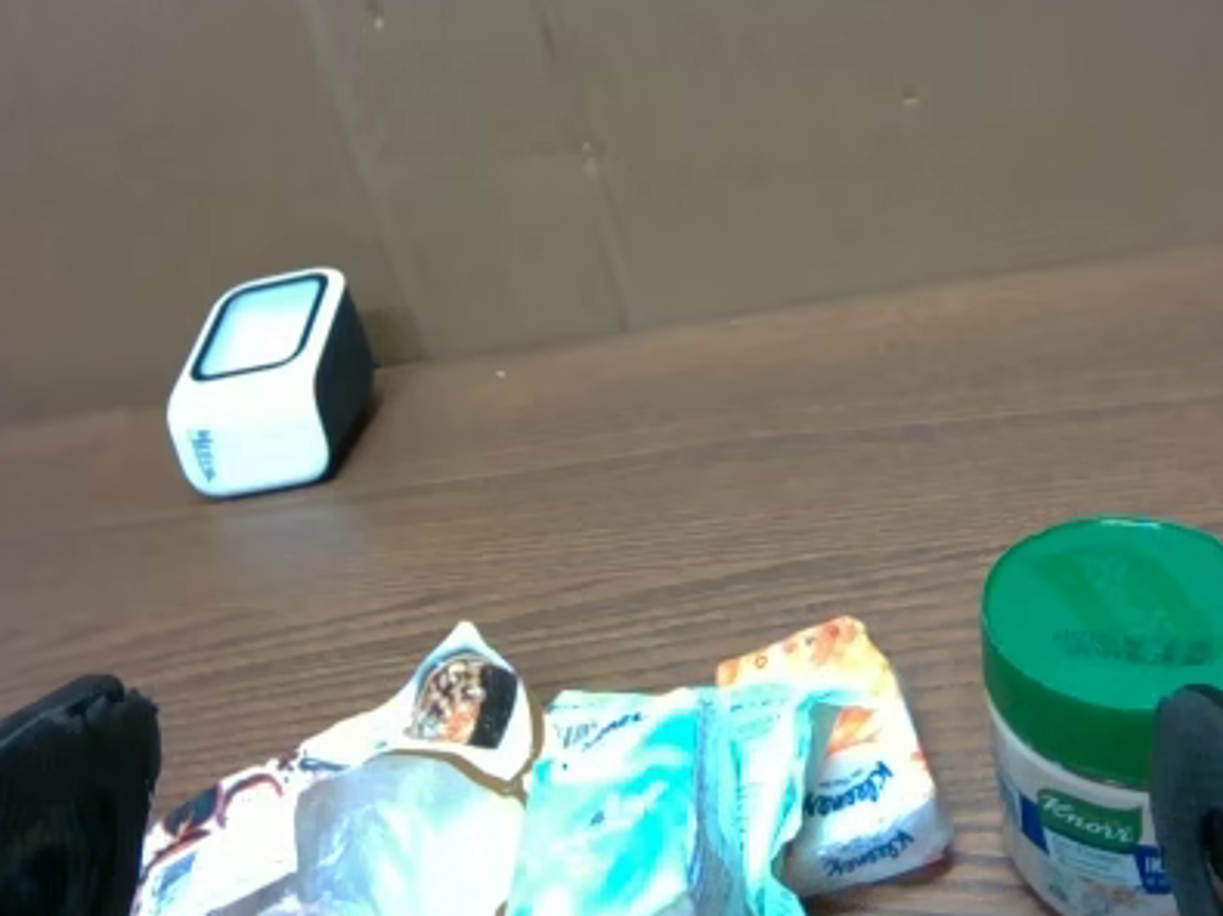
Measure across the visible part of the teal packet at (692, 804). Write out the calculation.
Actual size ≈ 6.7 cm
Edges: (527, 804), (800, 804)
Size in pixels = 800 − 527 = 273 px
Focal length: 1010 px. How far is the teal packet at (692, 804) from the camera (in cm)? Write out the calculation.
Depth = focal length × actual size ÷ size in pixels = 1010 × 6.7 ÷ 273 = 24.8 cm
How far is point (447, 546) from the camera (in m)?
0.478
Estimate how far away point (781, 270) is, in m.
0.634
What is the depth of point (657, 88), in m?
0.592
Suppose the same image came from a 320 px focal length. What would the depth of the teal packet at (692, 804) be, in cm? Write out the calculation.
Depth = focal length × actual size ÷ size in pixels = 320 × 6.7 ÷ 273 = 7.9 cm
